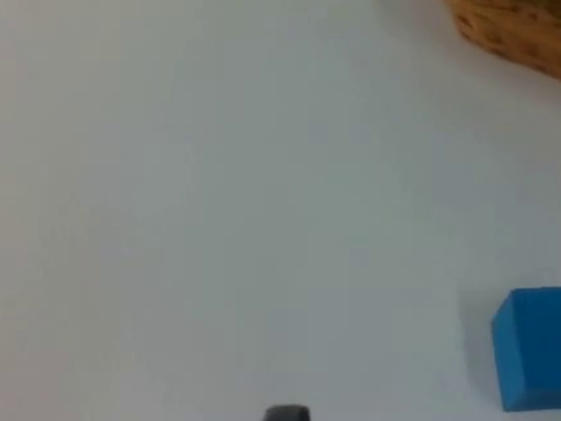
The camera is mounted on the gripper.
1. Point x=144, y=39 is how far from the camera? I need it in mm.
Depth: 515 mm.
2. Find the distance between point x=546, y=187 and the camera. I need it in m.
Looks like 0.458 m.
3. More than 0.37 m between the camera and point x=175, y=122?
yes
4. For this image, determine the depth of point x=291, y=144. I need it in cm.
The depth is 47.6 cm.
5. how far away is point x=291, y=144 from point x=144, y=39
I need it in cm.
Straight line: 12.1 cm.
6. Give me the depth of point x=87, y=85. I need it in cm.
Somewhere near 50.0 cm.
